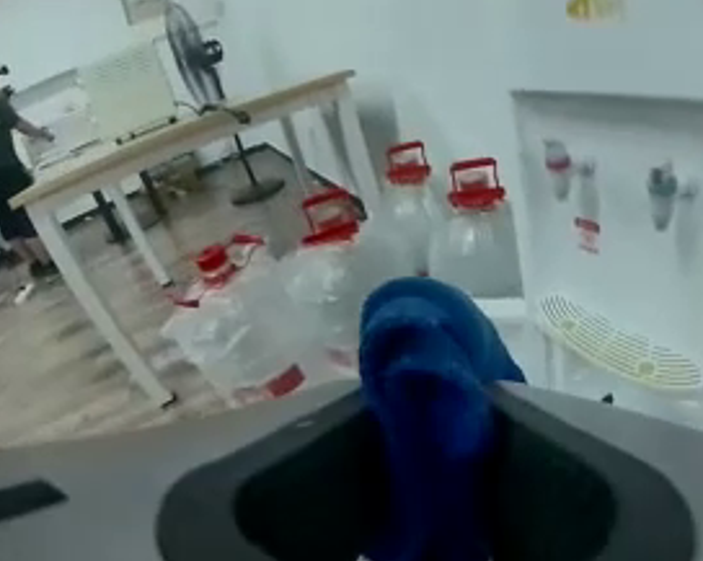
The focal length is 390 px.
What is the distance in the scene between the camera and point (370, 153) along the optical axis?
60.65 inches

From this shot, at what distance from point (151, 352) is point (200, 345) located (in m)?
1.00

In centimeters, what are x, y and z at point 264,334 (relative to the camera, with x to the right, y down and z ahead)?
(-18.1, 11.5, 84.8)

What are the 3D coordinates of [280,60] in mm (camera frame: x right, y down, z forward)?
(-460, -1234, 2052)

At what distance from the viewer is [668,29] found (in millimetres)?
176

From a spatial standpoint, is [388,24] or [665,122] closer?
[665,122]

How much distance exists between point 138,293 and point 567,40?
2339mm

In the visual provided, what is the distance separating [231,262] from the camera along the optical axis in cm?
86.7

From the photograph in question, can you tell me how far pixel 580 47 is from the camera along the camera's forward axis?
24.9 centimetres

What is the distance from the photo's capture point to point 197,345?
837 millimetres

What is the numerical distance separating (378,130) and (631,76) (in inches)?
48.43

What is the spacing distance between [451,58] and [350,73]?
1.252 ft

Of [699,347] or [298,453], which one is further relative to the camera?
[699,347]

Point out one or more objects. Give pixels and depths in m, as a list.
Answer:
- bunched blue cloth [430, 409]: 0.095 m

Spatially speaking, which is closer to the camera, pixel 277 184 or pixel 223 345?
pixel 223 345

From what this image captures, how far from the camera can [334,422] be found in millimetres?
88

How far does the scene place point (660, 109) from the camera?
0.743ft

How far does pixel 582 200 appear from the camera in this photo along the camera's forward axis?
1.196 ft
